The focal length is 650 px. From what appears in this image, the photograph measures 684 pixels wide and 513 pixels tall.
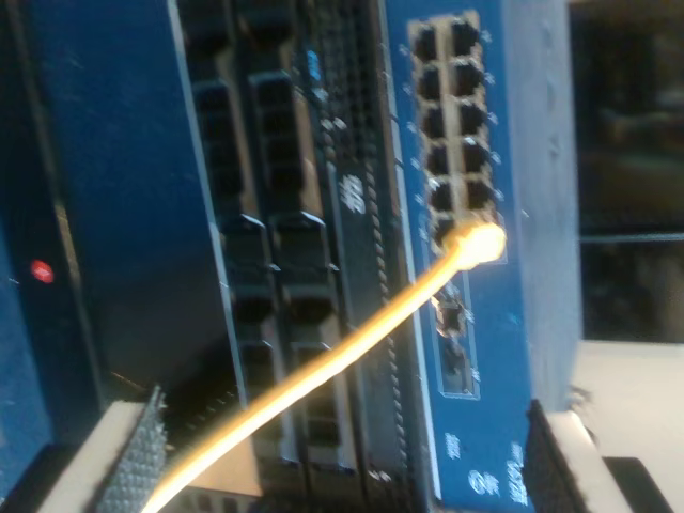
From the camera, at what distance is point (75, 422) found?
36.0 cm

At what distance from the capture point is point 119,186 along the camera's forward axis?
422 millimetres

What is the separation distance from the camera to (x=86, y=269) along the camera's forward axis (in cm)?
34.8

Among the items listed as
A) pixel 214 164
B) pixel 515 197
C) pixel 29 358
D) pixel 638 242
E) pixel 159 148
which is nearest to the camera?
pixel 515 197

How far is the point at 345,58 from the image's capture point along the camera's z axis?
0.807 feet

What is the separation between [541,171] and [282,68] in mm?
127

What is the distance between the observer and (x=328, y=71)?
0.814 ft

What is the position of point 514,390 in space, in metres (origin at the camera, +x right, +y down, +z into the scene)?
(0.066, 0.055, 0.264)

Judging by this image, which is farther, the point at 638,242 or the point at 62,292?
the point at 638,242

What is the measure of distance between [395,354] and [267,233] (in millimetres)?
74

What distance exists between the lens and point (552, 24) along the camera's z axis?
34.6 centimetres

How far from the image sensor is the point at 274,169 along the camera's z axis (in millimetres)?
264

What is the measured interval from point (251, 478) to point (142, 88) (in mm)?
271

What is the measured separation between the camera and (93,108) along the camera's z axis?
403mm

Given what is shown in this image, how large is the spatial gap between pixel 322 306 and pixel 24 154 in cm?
17.5

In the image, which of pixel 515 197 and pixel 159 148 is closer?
pixel 515 197

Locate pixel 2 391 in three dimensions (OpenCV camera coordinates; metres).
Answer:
(-0.181, 0.072, 0.343)

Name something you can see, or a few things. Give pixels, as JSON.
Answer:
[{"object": "cable", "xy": [321, 369]}]
